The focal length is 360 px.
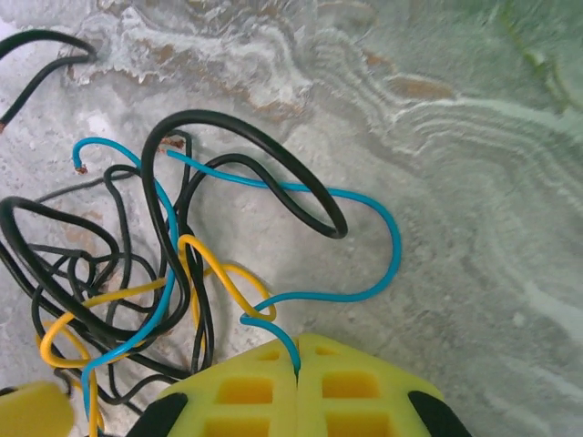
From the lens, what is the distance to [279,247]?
0.328ft

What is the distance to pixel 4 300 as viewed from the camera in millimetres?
152

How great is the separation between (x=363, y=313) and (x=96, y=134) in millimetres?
111

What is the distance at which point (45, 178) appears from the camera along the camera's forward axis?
14.0cm

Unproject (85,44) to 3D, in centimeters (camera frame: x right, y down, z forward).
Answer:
(-7.6, -6.4, 12.8)

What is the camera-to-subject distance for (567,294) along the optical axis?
0.074m

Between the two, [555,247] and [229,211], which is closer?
[555,247]

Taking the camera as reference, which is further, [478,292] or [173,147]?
[173,147]

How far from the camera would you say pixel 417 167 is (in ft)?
0.279

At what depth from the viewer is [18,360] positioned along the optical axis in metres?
0.149

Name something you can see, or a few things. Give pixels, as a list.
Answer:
- thin blue cable (346,193)

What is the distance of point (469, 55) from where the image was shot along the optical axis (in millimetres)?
80

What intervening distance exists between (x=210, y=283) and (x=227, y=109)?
53 mm

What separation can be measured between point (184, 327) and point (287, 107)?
7.5cm

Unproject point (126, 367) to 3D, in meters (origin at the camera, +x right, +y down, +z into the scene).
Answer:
(-0.059, 0.052, 0.125)

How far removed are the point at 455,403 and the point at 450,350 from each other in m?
0.013

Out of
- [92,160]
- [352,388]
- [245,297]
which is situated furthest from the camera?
[92,160]

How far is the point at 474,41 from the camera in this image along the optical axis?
8.0 centimetres
